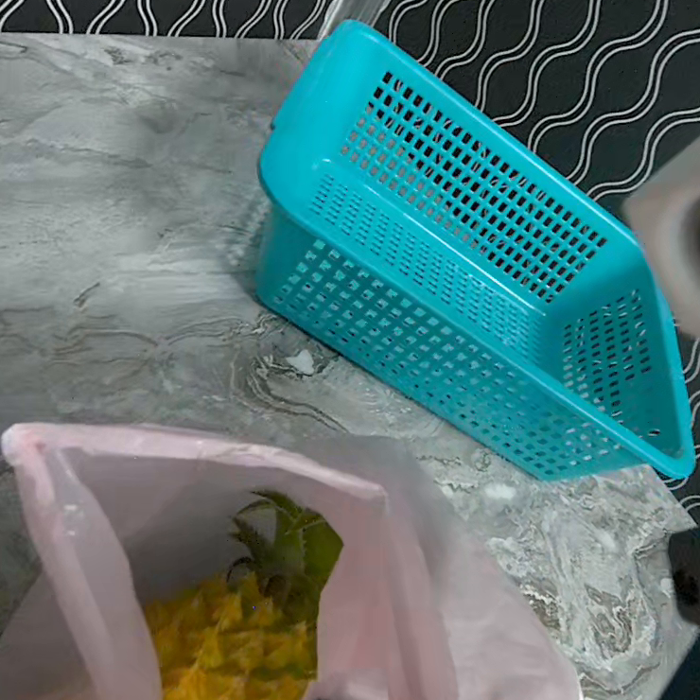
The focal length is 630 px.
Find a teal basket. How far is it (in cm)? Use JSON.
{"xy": [443, 257], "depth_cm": 60.4}
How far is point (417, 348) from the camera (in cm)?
42.0
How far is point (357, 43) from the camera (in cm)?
50.6
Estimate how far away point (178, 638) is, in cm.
24.0
